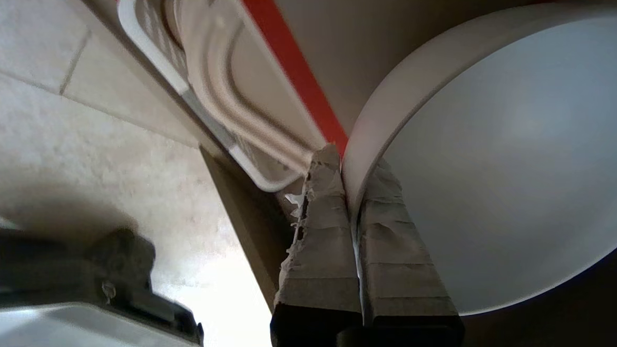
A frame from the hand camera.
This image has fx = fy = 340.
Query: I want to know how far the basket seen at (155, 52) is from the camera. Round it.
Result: 30 centimetres
